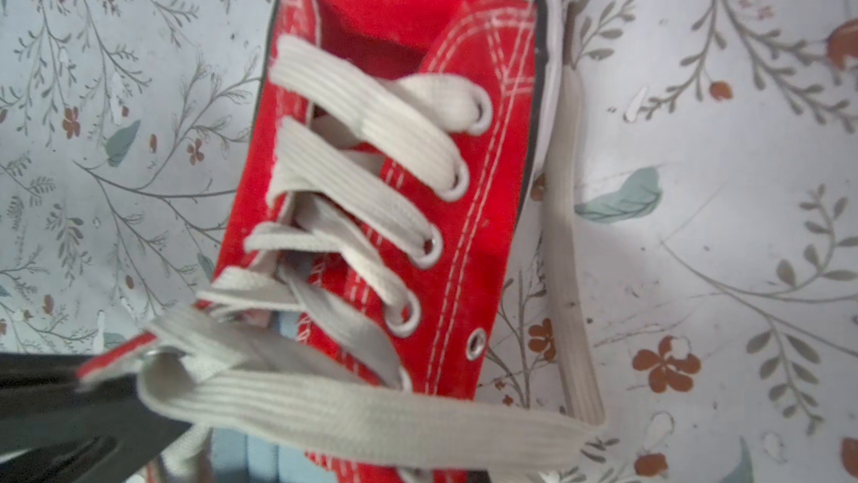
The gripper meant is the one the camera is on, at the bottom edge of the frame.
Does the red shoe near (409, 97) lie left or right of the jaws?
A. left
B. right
A. left
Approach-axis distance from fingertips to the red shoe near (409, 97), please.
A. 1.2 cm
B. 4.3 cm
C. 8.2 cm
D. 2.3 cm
D. 2.3 cm
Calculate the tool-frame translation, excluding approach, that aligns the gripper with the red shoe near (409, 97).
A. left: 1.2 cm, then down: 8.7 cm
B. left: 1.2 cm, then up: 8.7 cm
B. left: 1.2 cm, then up: 8.7 cm
